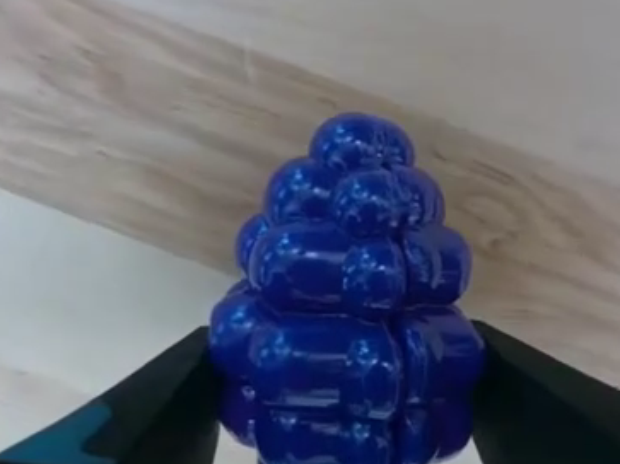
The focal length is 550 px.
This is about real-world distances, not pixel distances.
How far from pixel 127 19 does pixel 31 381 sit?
89 mm

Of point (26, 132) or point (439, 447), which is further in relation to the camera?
point (26, 132)

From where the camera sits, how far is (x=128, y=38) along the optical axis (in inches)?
4.39

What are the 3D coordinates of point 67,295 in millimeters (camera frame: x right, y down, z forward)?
(-57, 15, 126)

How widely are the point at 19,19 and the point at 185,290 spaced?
66 millimetres

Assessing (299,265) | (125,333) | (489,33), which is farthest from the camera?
(125,333)

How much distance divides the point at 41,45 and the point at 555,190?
0.109 metres

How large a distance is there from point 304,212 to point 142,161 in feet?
0.148

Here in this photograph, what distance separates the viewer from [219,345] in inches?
3.43

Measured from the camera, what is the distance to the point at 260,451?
8.5 cm

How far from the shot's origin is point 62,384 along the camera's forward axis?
0.132m

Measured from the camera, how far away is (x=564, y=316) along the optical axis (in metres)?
0.120

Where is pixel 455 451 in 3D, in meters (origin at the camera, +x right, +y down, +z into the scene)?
(0.023, 0.035, 0.089)

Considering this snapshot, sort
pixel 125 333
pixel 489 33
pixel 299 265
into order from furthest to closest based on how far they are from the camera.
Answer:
pixel 125 333 > pixel 489 33 > pixel 299 265

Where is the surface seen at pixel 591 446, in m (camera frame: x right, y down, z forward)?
(0.033, 0.026, 0.066)

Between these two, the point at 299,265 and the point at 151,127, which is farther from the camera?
the point at 151,127

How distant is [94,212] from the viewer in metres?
0.121

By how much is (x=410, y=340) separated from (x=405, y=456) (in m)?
0.018

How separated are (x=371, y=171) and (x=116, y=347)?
0.077m

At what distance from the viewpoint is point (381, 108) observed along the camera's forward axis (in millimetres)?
112

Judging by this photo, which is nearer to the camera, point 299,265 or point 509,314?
point 299,265

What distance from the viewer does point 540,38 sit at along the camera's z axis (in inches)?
4.22

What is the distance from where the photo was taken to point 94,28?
0.365ft
